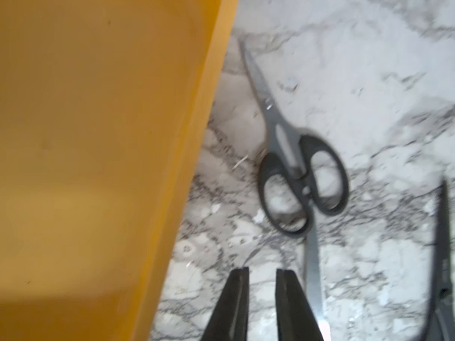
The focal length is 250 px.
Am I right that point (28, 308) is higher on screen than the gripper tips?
no

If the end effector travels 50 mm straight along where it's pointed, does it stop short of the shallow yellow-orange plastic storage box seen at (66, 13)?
yes

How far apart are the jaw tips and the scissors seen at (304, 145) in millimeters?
85 mm

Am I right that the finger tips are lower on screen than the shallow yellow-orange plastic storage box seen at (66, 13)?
yes

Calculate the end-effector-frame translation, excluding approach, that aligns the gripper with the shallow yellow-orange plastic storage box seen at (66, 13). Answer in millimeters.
104 mm to the left / 83 mm up

